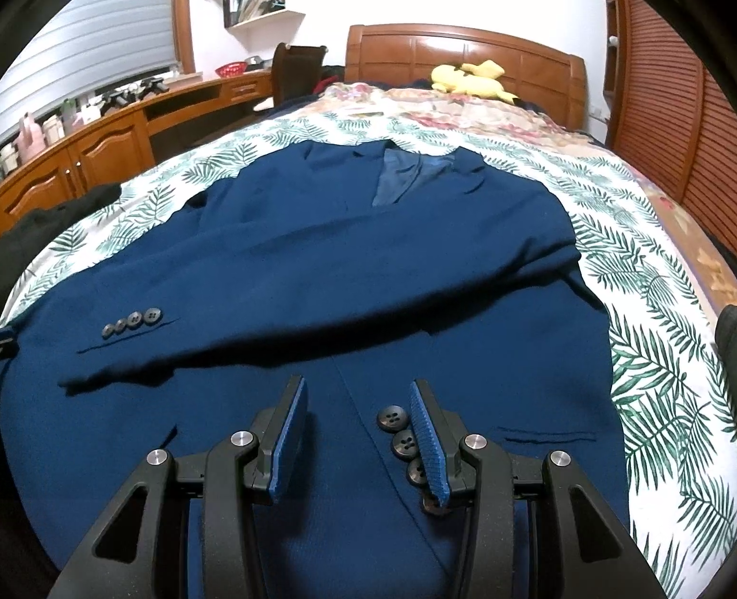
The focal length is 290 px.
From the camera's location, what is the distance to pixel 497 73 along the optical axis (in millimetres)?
1103

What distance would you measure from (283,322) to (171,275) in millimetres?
122

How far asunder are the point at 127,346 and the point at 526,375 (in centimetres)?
24.3

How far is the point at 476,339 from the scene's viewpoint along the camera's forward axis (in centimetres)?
16.6

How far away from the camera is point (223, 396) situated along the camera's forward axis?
0.129 meters

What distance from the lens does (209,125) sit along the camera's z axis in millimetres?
1232

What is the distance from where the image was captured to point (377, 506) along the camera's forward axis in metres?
0.095

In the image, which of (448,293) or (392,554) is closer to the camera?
(392,554)

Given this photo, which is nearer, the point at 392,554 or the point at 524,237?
the point at 392,554

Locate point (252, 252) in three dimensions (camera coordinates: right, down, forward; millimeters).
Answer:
(-88, -36, 211)

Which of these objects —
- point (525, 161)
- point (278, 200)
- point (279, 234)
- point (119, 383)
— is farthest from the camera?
point (525, 161)

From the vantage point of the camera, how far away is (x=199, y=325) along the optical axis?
0.506ft

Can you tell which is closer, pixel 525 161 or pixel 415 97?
pixel 525 161

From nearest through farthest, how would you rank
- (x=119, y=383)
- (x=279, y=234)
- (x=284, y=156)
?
(x=119, y=383), (x=279, y=234), (x=284, y=156)

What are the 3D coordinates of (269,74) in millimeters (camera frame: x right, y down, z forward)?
(-618, -1465, 1417)

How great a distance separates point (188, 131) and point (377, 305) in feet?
5.210

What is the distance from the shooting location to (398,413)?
125 millimetres

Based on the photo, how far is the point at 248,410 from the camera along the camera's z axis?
0.413 ft

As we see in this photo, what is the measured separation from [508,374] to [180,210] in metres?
0.400

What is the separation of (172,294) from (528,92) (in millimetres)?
1841

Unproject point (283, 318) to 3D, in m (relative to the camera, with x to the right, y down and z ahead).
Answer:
(-0.046, 0.010, 0.156)

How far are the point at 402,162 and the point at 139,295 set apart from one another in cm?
40.2

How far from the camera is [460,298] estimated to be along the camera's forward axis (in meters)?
0.176
